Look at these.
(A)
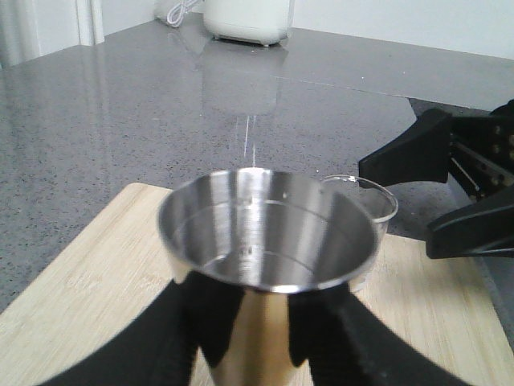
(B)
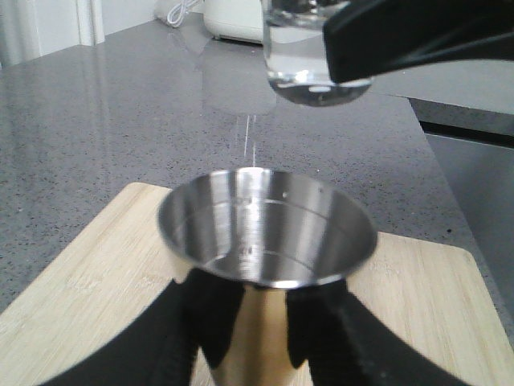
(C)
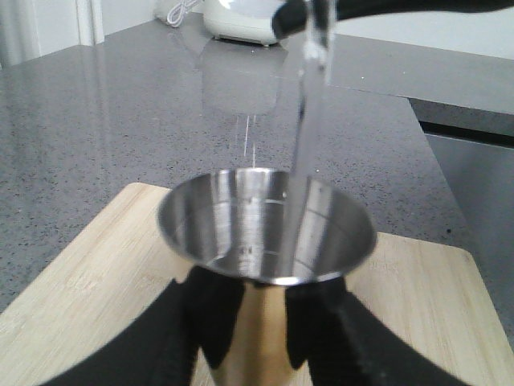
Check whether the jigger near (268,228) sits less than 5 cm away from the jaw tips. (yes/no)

yes

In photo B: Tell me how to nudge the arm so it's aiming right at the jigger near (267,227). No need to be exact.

0 cm right; 2 cm up

